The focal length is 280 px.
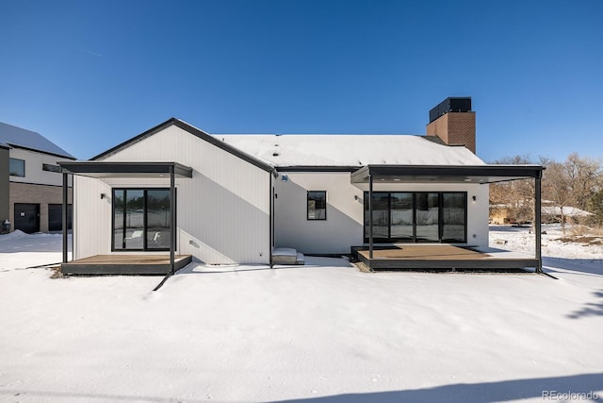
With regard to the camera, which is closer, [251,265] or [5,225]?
[251,265]

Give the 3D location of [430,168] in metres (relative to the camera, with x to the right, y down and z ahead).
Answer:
(3.51, -0.90, 7.71)

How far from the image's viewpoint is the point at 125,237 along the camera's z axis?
28.3 ft

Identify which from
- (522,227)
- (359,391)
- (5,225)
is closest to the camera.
(359,391)

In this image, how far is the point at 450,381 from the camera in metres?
3.01

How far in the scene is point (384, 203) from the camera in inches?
423

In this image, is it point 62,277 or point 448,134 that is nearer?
point 62,277

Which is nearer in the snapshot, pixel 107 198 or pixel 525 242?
pixel 107 198

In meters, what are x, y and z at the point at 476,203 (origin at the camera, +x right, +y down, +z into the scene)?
(6.72, 0.07, 10.86)

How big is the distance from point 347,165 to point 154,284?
24.7 ft

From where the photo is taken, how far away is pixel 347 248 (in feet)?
34.9

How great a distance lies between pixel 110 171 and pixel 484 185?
41.2 feet

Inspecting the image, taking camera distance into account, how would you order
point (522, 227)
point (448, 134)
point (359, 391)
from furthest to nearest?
1. point (522, 227)
2. point (448, 134)
3. point (359, 391)

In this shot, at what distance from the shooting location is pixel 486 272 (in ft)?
26.3

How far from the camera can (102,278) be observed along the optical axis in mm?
7008

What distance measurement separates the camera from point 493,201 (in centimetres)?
3234

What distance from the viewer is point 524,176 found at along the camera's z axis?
26.8ft

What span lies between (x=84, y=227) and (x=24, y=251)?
5.78m

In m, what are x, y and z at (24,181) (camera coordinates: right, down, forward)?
(-17.93, -1.28, 18.31)

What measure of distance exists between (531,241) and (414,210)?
10.1m

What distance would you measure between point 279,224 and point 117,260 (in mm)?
5167

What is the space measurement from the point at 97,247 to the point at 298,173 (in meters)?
6.89

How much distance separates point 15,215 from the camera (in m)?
17.6
